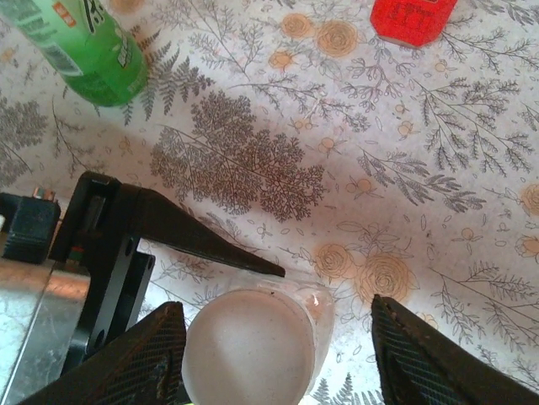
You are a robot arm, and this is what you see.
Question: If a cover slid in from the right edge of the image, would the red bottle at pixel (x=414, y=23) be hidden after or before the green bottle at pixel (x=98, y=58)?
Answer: before

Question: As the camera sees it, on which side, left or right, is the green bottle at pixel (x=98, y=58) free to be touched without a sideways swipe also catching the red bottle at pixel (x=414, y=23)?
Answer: left

